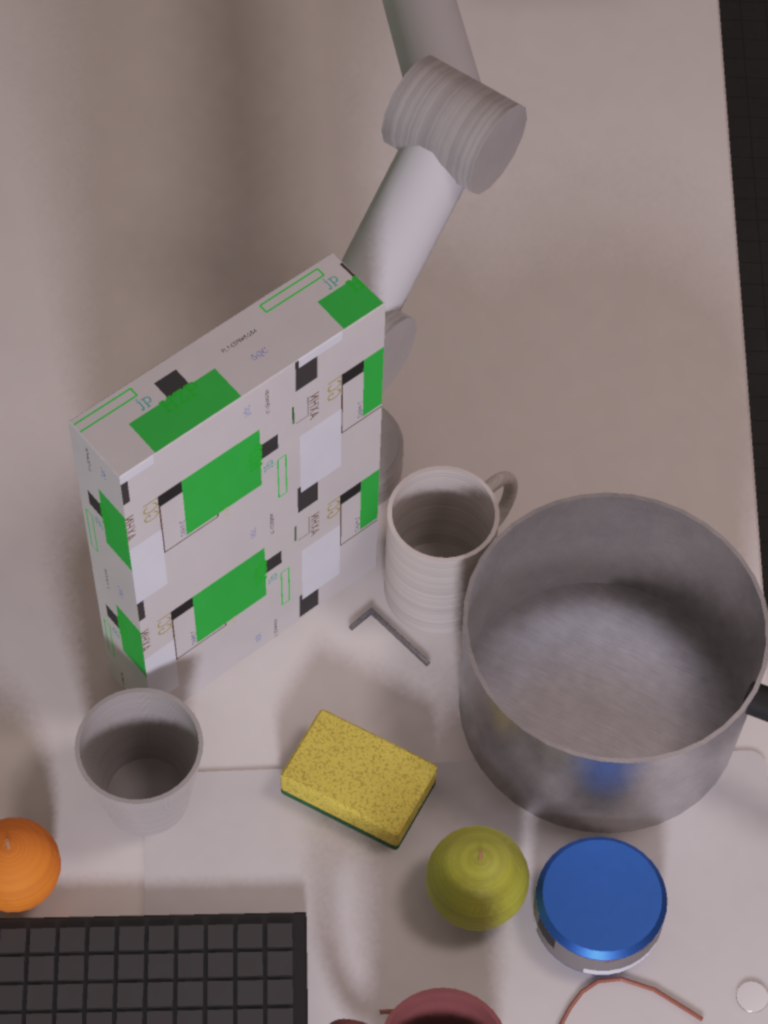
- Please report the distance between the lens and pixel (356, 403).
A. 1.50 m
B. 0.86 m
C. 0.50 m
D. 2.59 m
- A.
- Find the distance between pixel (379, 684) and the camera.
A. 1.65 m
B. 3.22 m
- A.
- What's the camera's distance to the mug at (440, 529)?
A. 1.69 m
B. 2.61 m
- A.
